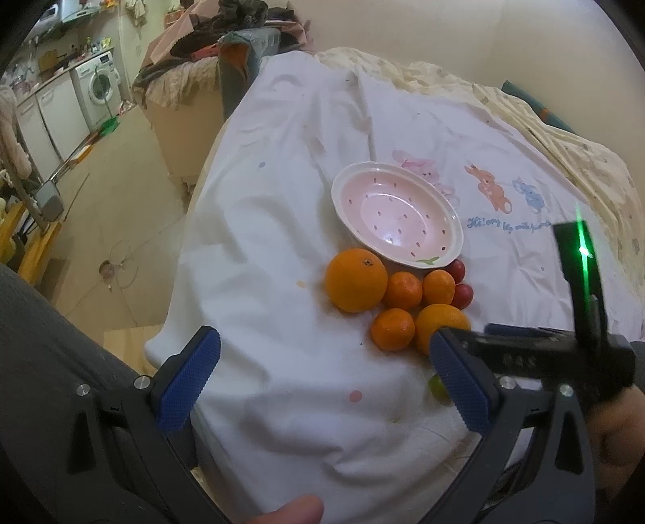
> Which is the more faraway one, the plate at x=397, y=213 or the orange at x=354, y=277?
plate
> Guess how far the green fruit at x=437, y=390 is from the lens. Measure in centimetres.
19.6
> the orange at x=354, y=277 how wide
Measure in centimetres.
6.0
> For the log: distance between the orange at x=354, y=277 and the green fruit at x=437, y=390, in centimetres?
13.9
